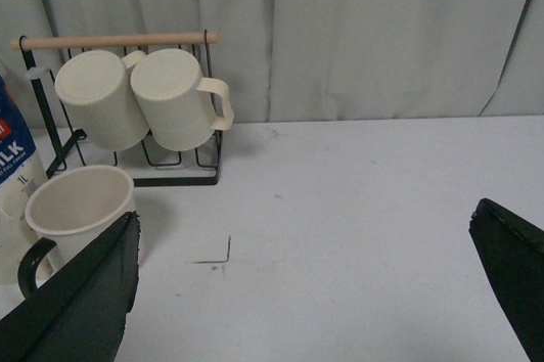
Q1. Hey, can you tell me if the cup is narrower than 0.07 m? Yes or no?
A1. No

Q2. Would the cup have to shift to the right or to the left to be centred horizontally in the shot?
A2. right

